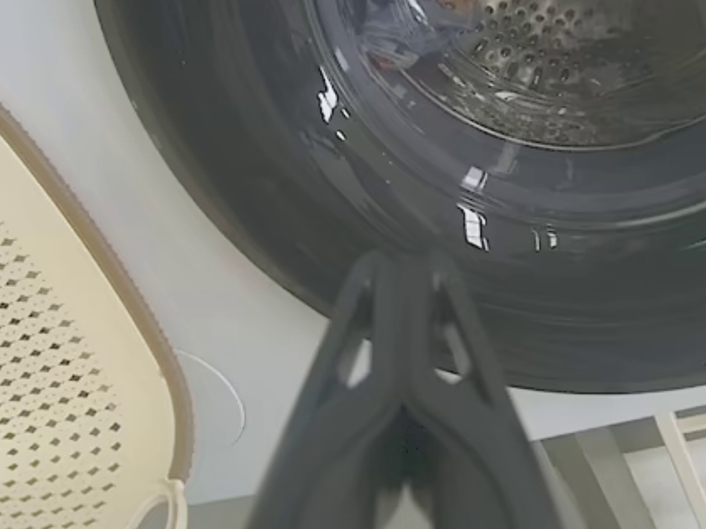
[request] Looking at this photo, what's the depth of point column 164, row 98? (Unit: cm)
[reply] ~43.5 cm.
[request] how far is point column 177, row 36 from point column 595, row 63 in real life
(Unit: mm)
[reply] ~225 mm.
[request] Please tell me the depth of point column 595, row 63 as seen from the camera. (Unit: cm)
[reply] ~43.8 cm.
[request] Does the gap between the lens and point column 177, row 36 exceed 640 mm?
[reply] No.
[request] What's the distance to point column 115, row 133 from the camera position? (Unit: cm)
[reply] ~50.0 cm.
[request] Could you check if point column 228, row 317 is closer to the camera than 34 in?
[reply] Yes.
